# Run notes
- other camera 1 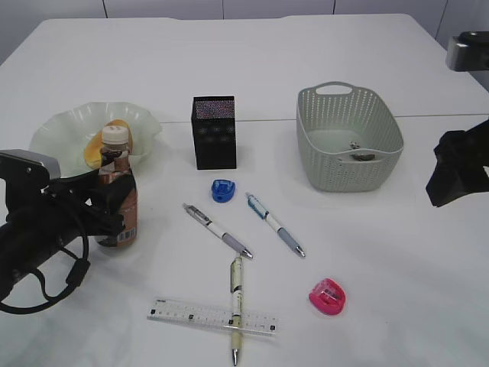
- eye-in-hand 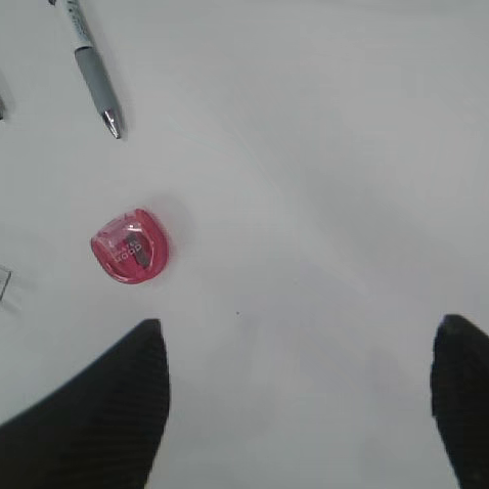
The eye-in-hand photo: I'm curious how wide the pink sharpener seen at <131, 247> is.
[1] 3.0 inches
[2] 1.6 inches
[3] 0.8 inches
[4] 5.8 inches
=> [2]
